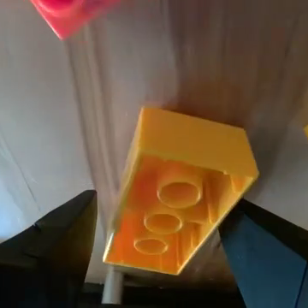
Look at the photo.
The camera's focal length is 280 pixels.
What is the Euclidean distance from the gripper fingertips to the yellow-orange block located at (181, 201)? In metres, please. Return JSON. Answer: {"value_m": 0.031}
